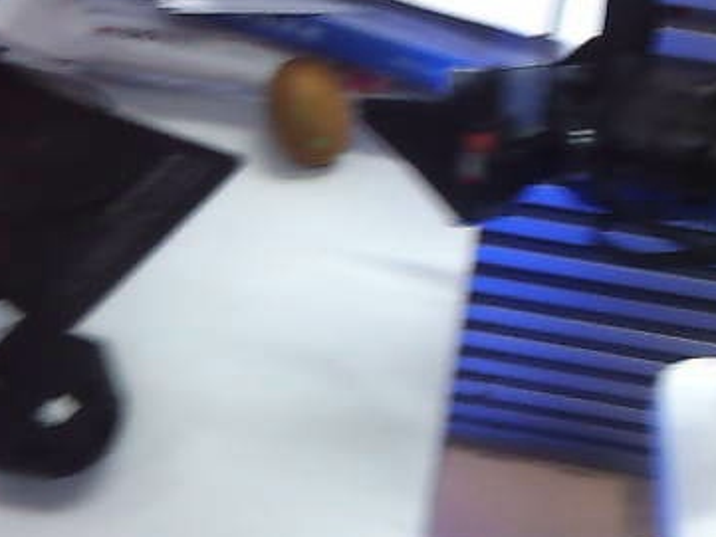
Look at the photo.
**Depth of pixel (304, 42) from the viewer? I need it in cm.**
63.2 cm from the camera.

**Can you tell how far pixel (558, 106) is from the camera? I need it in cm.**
It's roughly 35.7 cm from the lens.

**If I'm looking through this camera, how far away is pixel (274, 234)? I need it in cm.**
About 56.2 cm from the camera.

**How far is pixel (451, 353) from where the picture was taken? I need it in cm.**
About 49.5 cm from the camera.

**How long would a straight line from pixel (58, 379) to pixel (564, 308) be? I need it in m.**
About 0.816 m apart.

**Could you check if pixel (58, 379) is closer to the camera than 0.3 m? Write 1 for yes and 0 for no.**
0

